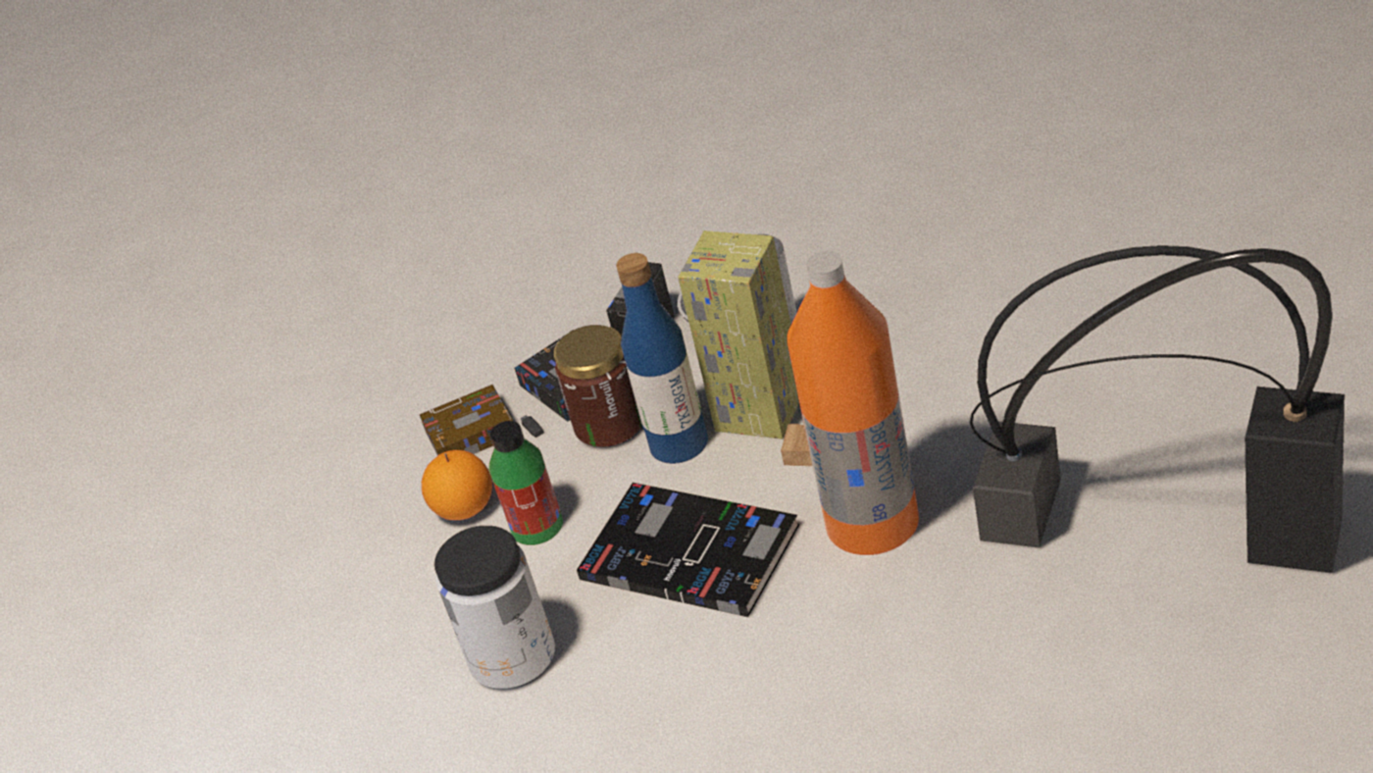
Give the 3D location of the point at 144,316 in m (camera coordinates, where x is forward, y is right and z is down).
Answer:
(2.429, -0.631, -0.082)

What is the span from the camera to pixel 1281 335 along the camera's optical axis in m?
2.04

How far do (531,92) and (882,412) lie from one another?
3.212ft

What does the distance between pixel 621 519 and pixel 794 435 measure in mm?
190

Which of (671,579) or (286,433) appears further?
(286,433)

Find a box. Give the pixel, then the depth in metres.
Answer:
[740,333], 1.983 metres

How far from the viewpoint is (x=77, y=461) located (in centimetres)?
224.8

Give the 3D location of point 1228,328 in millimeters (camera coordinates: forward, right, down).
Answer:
(2064, 536, -58)

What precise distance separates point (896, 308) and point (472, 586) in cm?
61.5

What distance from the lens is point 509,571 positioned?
180.5 cm

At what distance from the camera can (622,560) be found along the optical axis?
6.426 ft

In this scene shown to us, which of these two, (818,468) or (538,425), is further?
(538,425)

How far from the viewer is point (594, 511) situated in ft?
6.68

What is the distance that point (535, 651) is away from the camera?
186.5cm

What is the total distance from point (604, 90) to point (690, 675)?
0.99 m

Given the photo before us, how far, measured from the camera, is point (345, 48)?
281.1cm

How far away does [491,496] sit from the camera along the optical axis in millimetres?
2081
